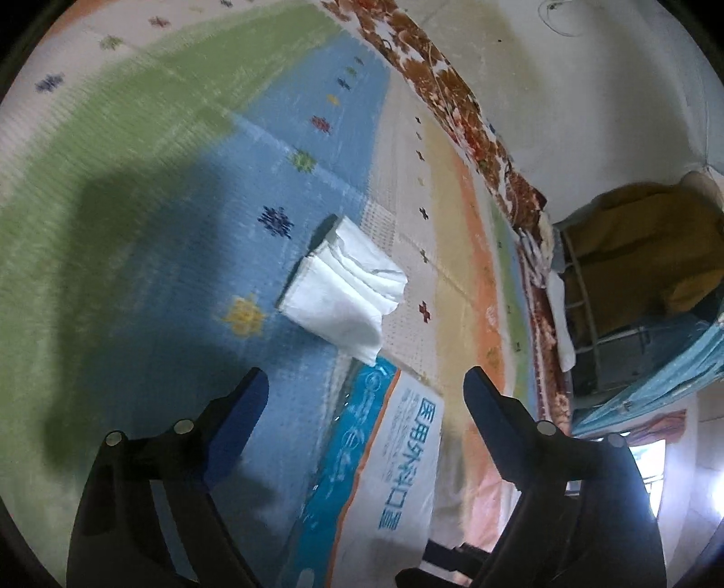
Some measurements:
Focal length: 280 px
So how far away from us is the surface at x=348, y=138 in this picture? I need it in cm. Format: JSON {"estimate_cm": 22.1}
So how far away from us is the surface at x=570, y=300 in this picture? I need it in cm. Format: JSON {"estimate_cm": 97.2}
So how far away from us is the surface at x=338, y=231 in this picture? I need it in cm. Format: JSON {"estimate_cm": 15.5}
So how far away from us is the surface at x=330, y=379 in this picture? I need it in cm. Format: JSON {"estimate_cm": 14.6}
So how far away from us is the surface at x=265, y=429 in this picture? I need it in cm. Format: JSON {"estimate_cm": 11.0}
